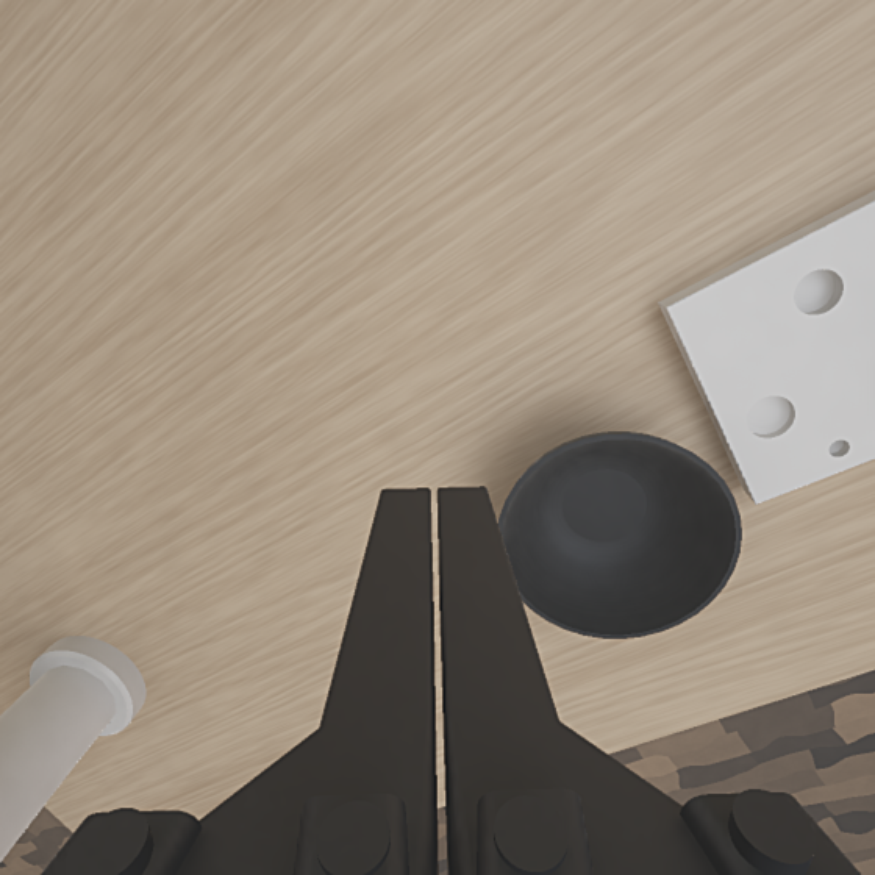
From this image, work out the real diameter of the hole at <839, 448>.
0.4 inches.
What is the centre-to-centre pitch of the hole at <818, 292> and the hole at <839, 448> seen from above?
3.4 inches.
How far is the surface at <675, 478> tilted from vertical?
44 deg.
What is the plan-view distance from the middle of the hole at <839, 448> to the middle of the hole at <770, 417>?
1.6 inches.
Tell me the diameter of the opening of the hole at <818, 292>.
0.9 inches.
